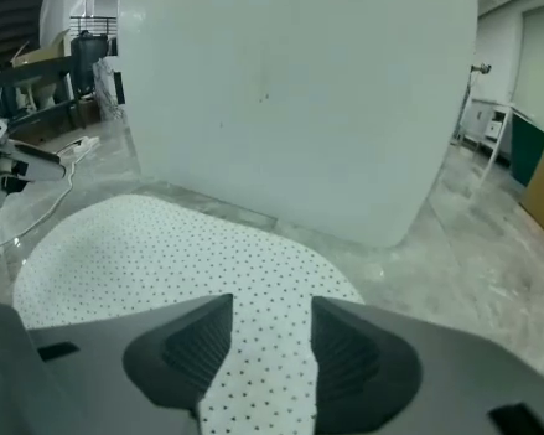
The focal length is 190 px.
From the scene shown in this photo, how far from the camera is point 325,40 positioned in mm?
177

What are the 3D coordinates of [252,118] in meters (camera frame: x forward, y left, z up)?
(0.281, 0.033, 0.163)

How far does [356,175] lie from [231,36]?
29.6cm

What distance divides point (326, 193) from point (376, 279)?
6.92 inches

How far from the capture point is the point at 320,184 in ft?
0.99

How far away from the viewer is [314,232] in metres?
0.36

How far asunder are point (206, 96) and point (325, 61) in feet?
0.70

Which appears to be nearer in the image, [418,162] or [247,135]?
[418,162]

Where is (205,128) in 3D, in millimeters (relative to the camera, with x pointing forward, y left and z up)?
(329, 132, 174)

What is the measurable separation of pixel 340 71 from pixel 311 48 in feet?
0.16

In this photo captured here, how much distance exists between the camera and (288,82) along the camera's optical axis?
0.23 m

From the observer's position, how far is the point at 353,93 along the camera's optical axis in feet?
0.67

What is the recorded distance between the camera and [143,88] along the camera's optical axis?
13.03 inches

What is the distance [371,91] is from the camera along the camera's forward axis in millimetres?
194

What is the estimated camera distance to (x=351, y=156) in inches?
10.05

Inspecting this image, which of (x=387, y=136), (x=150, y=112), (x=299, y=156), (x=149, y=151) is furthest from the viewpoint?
(x=149, y=151)

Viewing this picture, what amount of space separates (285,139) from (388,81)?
17.0 cm

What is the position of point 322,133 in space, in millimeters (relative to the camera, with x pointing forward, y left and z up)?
(252, -75, 123)

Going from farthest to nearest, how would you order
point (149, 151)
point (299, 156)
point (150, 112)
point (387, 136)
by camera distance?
1. point (149, 151)
2. point (150, 112)
3. point (299, 156)
4. point (387, 136)

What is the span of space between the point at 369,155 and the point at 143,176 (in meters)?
0.63

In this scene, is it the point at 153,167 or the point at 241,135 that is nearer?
the point at 241,135

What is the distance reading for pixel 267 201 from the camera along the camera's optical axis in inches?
14.50

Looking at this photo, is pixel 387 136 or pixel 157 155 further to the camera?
pixel 157 155
